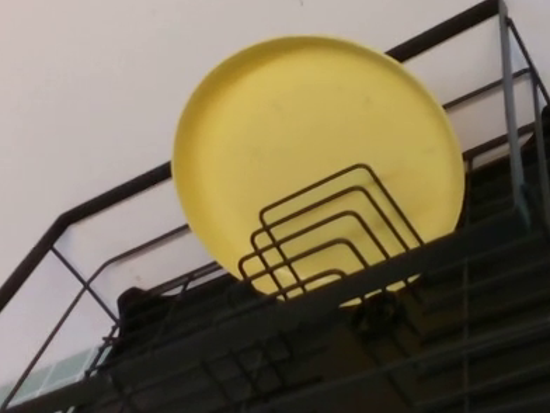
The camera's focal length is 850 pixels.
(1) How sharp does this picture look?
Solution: It looks a bit soft and grainy, without much fine detail.
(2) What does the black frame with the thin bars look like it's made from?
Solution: It seems to be made of dark-coated metal wire.
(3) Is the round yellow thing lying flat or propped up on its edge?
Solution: propped up on its edge
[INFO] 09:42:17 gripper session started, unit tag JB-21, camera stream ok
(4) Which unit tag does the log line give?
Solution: JB-21
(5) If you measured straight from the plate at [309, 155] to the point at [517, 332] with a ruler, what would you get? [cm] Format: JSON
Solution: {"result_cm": 19.7}
